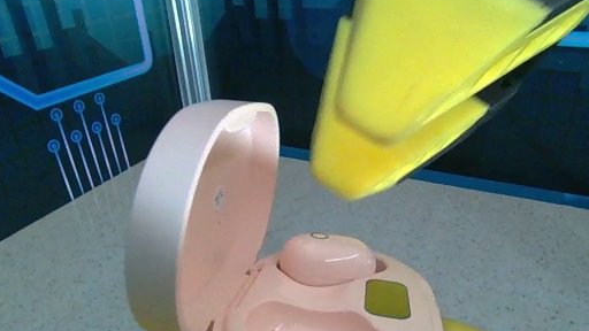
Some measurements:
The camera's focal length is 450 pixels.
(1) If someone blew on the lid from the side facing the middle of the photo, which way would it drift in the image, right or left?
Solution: Left.
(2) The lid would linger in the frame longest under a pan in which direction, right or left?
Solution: Left.
